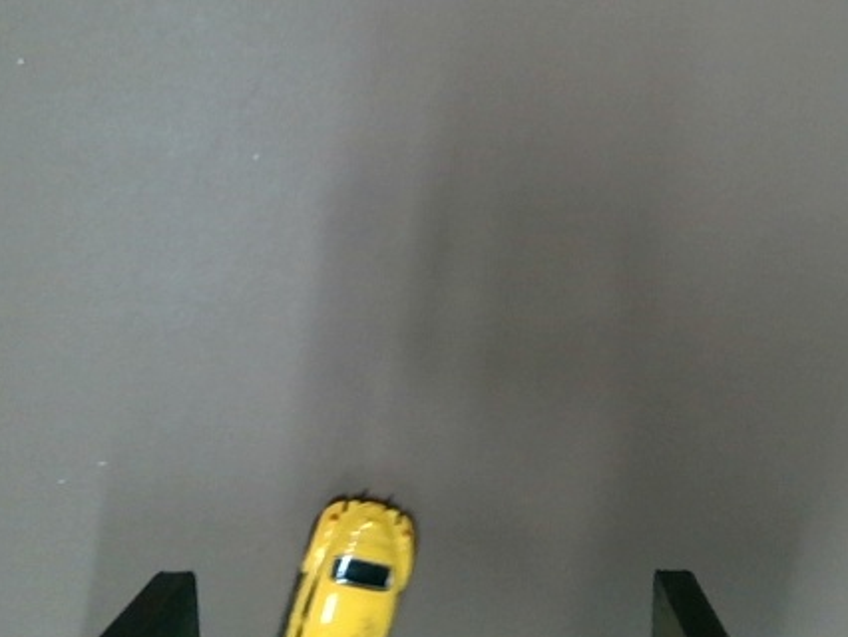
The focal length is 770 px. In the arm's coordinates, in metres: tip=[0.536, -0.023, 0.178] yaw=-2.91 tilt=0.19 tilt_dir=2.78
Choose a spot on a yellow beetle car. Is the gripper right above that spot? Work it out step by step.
Yellow beetle car: at (357, 568)
Going straight down, the gripper lands at: (386, 356)
Offset right in the picture: about -0.018 m
Offset up in the picture: about -0.084 m
Picture right, in the arm's axes = (cos(yaw), sin(yaw)) = (cos(-2.91), sin(-2.91)) = (-0.973, -0.230)
Picture up, in the arm's axes = (-sin(yaw), cos(yaw)) = (0.230, -0.973)
Move = offset right * picture right + offset up * picture up = -0.018 * (-0.973, -0.230) + (-0.084) * (0.230, -0.973) = (-0.002, 0.086) m
Target = tip + move = (0.536, -0.023) + (-0.002, 0.086) = (0.534, 0.063) m
Length of the move = sqrt((-0.002)^2 + 0.086^2) = 0.086 m
Lined up (within 0.02 m)? 0.086 >= 0.02, so no
